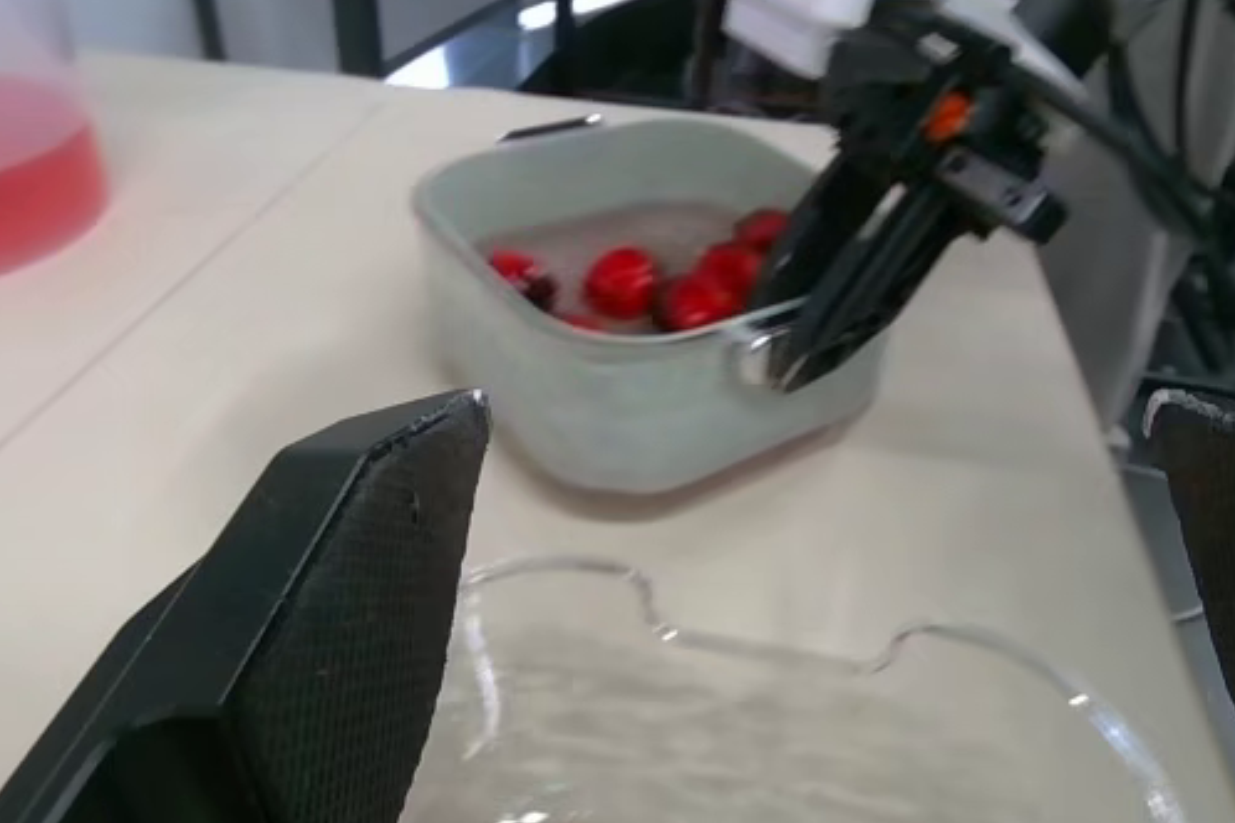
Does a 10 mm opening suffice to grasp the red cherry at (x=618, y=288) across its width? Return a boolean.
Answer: False
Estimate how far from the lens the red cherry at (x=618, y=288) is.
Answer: 38 cm.
